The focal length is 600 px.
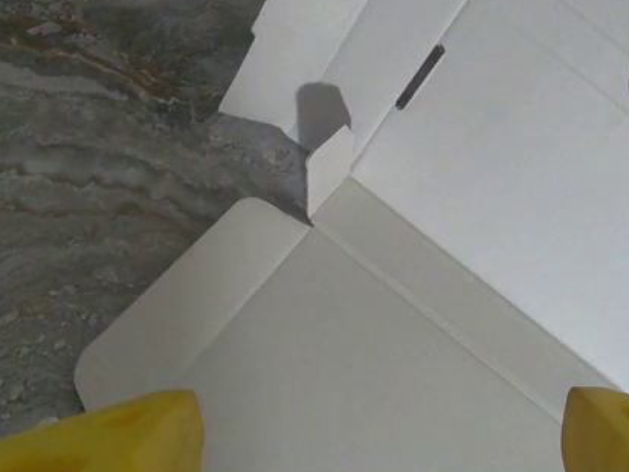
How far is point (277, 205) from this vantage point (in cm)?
31.6

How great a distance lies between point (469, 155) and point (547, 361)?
0.12 metres

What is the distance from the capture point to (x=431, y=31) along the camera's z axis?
0.28 metres

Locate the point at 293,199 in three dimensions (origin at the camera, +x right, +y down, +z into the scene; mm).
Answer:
(-10, -20, 321)

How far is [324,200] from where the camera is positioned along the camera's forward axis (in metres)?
0.33

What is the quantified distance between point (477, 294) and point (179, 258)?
0.16m

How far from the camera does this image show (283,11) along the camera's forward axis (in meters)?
0.28

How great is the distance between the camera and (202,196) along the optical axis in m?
0.31

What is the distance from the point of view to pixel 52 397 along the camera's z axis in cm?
25.1

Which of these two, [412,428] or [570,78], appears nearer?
[570,78]

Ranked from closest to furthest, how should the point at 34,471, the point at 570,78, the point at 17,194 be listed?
the point at 34,471 < the point at 570,78 < the point at 17,194

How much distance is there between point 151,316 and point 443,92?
0.567ft

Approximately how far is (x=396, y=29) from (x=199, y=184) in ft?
0.41

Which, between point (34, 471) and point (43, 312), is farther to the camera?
point (43, 312)

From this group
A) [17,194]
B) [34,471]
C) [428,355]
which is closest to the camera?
[34,471]

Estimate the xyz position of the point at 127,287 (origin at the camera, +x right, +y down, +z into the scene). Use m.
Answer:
(-0.082, 0.023, 0.277)

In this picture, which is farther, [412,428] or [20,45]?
[20,45]

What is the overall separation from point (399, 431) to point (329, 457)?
0.118 feet

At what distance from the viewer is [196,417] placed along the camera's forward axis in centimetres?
9.7

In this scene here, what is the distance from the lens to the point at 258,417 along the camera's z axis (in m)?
0.27

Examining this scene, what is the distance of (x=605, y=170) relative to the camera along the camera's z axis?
0.27 metres

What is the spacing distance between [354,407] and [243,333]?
6.1 cm

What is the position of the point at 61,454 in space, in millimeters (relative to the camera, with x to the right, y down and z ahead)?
(-30, 26, 76)
